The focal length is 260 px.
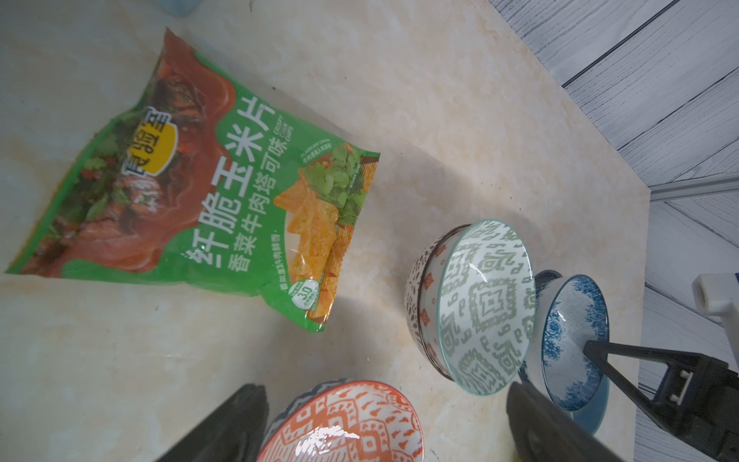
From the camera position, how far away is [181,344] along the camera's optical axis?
0.156m

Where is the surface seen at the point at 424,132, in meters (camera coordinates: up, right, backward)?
(0.103, 0.048, -0.259)

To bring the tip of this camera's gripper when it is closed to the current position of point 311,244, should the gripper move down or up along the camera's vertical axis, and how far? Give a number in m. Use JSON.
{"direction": "up", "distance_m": 0.049}

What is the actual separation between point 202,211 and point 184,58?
0.077m

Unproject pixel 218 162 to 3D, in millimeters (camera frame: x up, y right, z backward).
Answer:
(39, -82, -133)

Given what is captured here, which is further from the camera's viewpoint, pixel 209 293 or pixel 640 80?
pixel 640 80

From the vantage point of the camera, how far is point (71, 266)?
0.115 metres

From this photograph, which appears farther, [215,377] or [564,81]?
[564,81]

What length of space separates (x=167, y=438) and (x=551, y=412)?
0.655ft

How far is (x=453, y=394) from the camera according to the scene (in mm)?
269

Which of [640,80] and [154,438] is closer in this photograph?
[154,438]

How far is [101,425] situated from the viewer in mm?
137

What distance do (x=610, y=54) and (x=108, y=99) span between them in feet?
1.821

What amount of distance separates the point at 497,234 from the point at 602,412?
35.3 centimetres

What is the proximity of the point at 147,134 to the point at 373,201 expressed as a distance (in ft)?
0.489

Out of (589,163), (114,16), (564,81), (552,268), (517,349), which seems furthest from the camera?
(589,163)

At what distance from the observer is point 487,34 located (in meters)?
0.314

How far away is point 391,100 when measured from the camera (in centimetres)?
23.9

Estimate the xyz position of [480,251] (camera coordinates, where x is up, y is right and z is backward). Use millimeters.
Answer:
(-7, 90, -225)

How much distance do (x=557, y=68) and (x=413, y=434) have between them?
1.639 feet

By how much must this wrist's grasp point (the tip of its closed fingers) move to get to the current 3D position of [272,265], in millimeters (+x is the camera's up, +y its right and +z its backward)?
(38, -60, -54)

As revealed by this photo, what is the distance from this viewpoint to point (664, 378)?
0.217 meters

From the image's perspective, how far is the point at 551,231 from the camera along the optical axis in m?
0.381

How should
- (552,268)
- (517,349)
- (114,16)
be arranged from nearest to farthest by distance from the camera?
(114,16) → (517,349) → (552,268)

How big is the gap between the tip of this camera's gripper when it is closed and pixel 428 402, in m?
0.190

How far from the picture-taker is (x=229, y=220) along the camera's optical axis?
135mm

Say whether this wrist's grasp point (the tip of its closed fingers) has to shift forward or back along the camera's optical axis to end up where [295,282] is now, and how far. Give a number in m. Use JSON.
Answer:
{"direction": "forward", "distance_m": 0.063}
